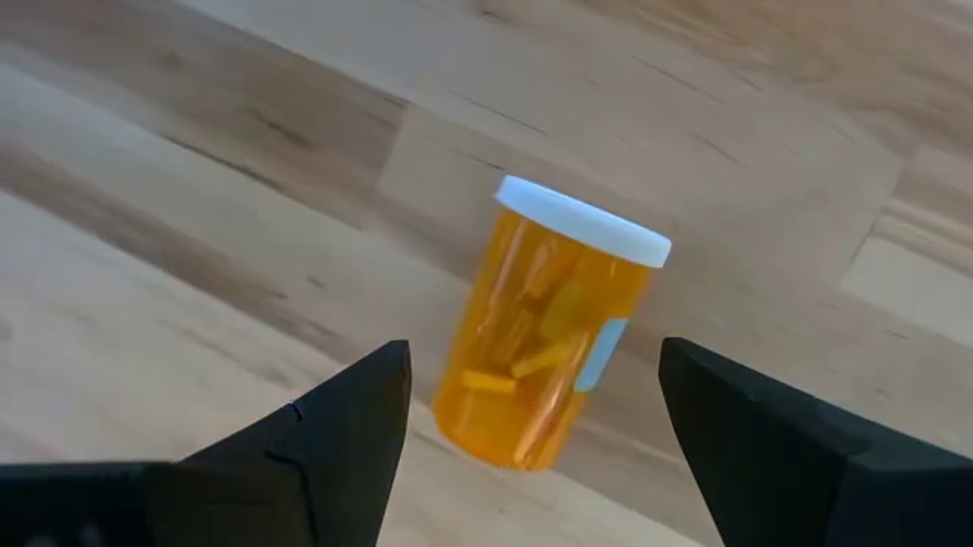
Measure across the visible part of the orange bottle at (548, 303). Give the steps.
Real size ≈ 7.0 cm
Edge pixels: (485, 460), (589, 206)
Apparent size = √((589 − 485)² + (460 − 206)²) = 274 px
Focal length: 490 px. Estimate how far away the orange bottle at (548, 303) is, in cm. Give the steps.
Depth = focal length × real size / apparent size = 490 × 7.0 / 274 = 12.5 cm
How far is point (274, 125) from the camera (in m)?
0.159
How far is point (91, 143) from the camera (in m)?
0.171
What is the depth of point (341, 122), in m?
0.155
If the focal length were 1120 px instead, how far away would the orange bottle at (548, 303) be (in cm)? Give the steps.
Depth = focal length × real size / apparent size = 1120 × 7.0 / 274 = 28.6 cm
